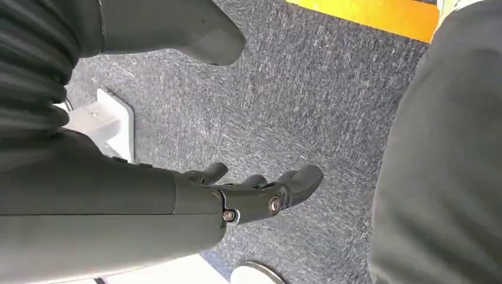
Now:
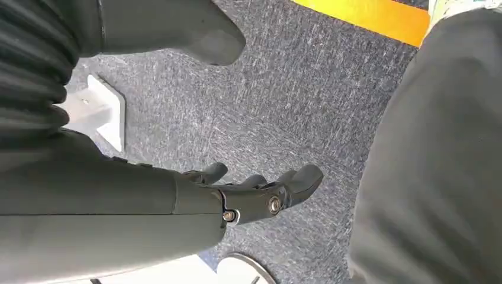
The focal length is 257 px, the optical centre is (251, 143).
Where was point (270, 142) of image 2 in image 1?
[279, 147]
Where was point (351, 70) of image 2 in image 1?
[360, 69]
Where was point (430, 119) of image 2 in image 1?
[448, 114]
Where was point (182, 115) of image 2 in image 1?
[189, 123]
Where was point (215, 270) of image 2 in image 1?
[228, 280]
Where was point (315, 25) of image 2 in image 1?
[321, 27]
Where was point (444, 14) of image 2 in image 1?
[455, 6]
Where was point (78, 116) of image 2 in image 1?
[88, 129]
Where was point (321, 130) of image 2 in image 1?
[331, 132]
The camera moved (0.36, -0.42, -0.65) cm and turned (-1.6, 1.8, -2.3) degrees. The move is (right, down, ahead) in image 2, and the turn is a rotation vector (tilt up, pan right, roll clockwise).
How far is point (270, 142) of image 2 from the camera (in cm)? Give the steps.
Same point in image 1: (279, 147)
Lens distortion: small
Corrected for the turn = (279, 147) rotated by (1.6, -1.8, 2.3) degrees = (271, 141)
Parallax in x = 271 - 270 = 1 px, too small to triangulate
Depth by eye ≈ 74.5 cm
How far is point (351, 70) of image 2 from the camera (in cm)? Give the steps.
Same point in image 1: (360, 69)
Lens distortion: small
Corrected for the turn = (360, 69) rotated by (1.6, -1.8, 2.3) degrees = (354, 66)
Parallax in y = 66 - 70 = -4 px, too small to triangulate
Depth by eye ≈ 55.1 cm
